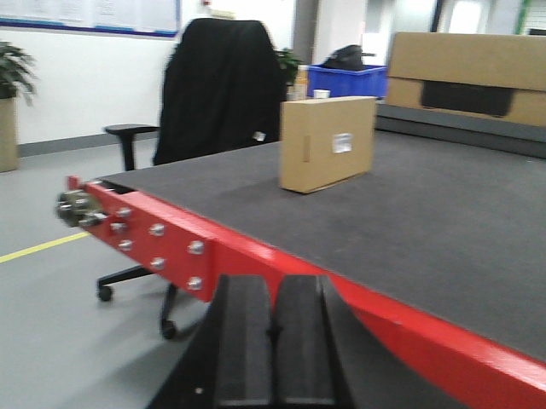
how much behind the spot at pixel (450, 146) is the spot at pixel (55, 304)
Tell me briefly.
Close to 52.7 centimeters.
